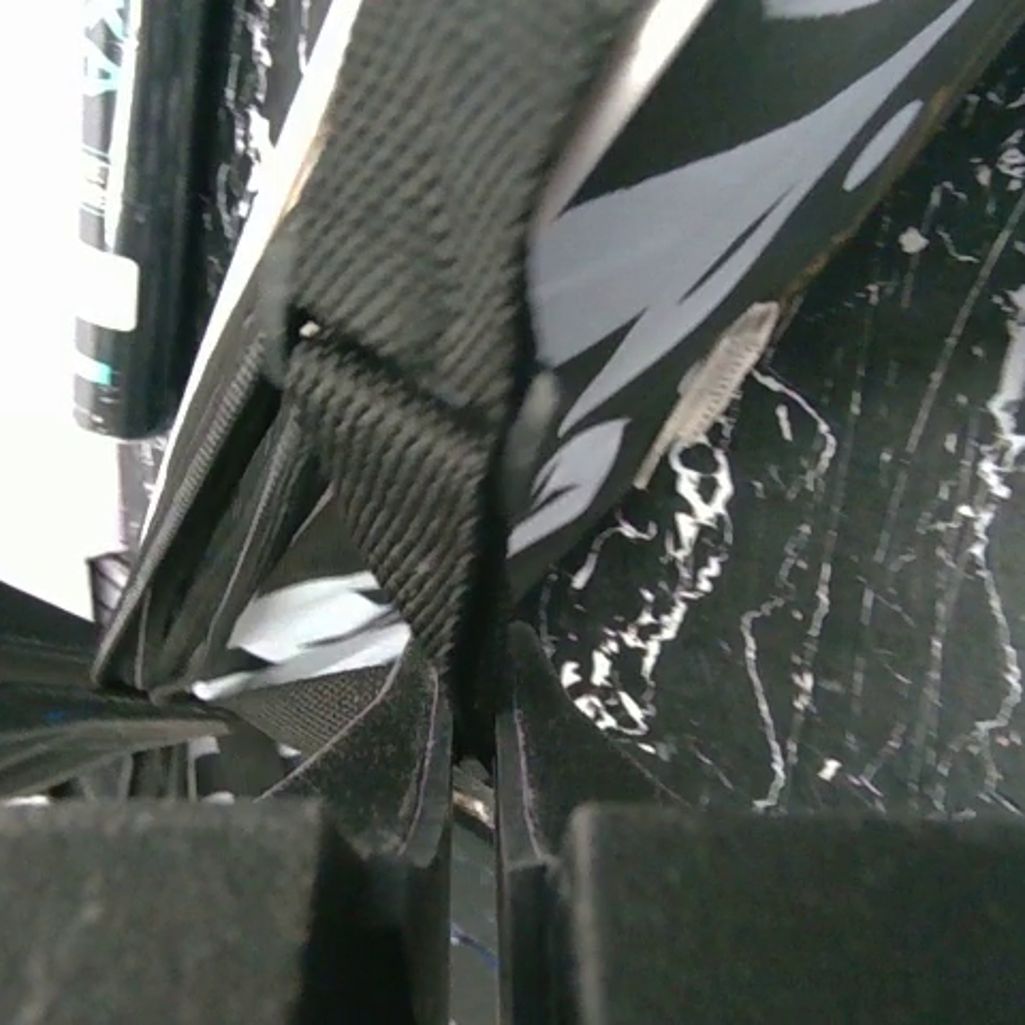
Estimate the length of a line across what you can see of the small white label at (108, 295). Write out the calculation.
Physical size ≈ 4.3 cm
Edge pixels: (108, 253), (108, 327)
Size in pixels = 327 - 253 = 74 px
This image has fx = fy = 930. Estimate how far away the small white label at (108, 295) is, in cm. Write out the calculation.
Depth = focal length * physical size / size in pixels = 930 * 4.3 / 74 = 54.0 cm
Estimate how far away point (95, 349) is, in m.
0.562
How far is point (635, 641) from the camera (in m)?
0.355
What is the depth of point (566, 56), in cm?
7.7
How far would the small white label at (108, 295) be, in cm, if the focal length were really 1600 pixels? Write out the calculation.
Depth = focal length * physical size / size in pixels = 1600 * 4.3 / 74 = 93.0 cm
